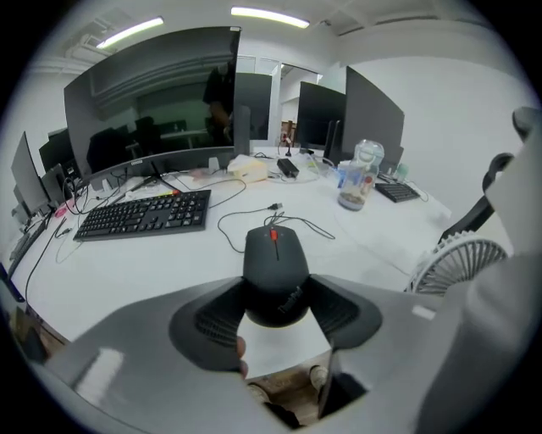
Looking at this photo, is pixel 198,209 or pixel 359,192 farther from where the picture was taken? Return JSON.
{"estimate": "pixel 359,192"}

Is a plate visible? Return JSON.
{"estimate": false}

